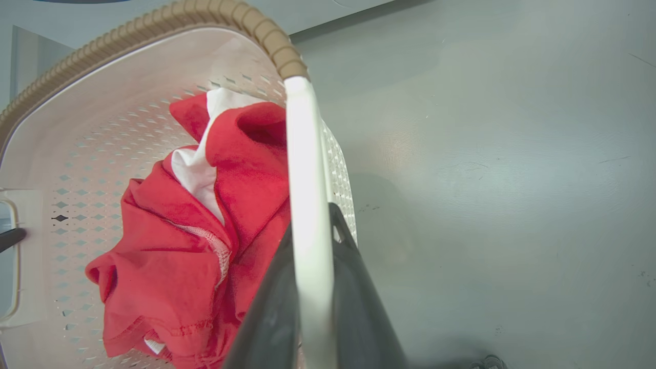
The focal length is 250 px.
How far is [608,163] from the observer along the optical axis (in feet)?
0.993

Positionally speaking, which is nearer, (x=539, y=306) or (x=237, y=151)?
(x=237, y=151)

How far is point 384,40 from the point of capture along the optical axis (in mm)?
340

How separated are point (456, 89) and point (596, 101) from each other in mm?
189

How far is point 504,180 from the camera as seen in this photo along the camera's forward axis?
12.61 inches

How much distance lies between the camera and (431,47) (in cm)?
32.7

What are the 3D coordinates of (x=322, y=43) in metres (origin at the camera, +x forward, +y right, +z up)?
(0.342, -0.007, 0.220)

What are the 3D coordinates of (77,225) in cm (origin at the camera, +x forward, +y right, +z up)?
(23.6, -24.3, -2.1)

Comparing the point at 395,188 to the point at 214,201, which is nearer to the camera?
the point at 214,201

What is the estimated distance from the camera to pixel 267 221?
18.3cm

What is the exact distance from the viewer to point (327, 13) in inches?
12.22

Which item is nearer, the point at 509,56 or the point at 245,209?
the point at 245,209

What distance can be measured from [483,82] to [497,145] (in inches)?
3.36

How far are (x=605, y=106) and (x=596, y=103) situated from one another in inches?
0.45

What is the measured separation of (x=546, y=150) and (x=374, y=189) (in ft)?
0.748

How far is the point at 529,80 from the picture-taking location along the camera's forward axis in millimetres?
340

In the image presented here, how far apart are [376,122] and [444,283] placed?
0.248 m

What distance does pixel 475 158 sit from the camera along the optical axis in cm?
32.9

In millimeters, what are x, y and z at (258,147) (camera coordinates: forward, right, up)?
(161, -44, 36)

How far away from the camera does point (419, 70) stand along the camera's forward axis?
33.4cm

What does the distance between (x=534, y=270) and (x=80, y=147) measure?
1.677ft
